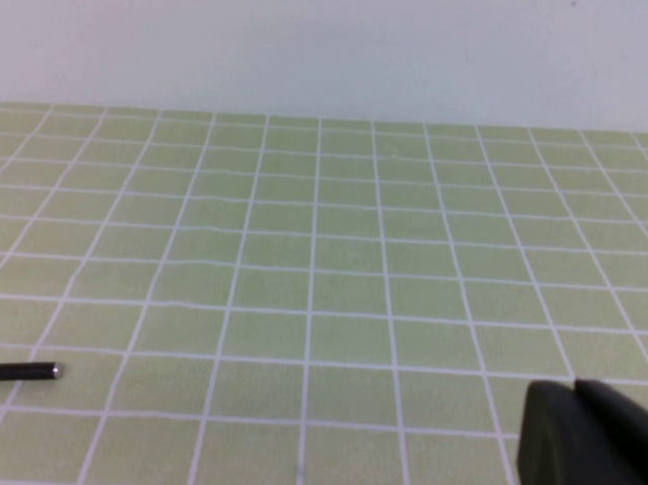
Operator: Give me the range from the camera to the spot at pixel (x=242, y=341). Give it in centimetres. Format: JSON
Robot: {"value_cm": 32.4}
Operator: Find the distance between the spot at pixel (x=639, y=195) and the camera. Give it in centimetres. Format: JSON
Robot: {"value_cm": 47.5}
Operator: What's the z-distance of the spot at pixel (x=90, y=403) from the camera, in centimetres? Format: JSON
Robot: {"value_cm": 28.7}
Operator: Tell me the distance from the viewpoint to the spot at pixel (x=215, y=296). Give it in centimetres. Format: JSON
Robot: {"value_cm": 34.8}
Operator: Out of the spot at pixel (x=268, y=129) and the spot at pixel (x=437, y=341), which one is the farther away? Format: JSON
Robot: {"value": "spot at pixel (x=268, y=129)"}
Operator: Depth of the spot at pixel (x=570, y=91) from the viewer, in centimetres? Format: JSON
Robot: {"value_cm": 50.7}
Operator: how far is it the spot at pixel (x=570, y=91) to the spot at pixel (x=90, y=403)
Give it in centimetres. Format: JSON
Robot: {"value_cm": 42.5}
